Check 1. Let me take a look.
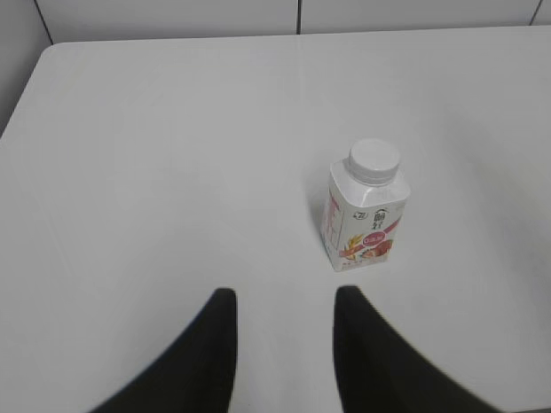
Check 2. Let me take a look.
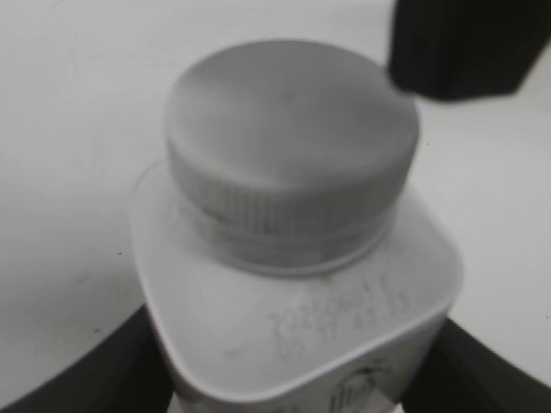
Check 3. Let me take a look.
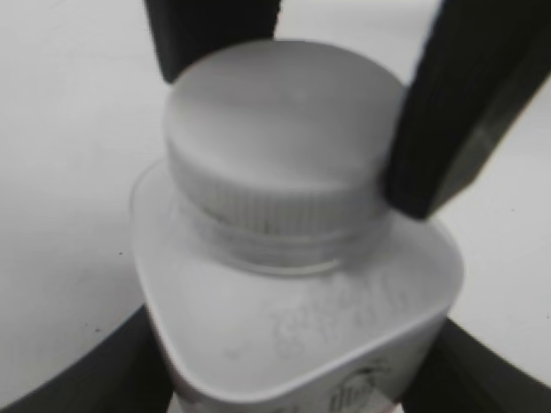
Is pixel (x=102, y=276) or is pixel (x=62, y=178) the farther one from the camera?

pixel (x=62, y=178)

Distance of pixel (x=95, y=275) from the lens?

6.5 in

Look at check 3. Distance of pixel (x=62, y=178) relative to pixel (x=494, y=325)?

7.2 in

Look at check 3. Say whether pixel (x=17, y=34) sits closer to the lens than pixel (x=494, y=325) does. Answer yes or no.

no

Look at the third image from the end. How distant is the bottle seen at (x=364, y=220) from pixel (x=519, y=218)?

7.0 in

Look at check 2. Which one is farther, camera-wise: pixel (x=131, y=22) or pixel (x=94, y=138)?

pixel (x=131, y=22)

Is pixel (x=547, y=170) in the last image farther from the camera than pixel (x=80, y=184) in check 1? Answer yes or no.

no

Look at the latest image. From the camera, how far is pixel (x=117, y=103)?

8.9 in

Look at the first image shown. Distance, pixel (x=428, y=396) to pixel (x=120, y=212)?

16.3 in

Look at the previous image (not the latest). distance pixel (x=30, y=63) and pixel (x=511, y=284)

10.4 in

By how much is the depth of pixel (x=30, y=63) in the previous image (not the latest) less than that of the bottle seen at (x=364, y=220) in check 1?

3.9 in

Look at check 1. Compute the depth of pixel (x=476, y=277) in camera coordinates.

15.1 in

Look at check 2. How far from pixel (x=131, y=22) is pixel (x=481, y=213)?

9.0 in

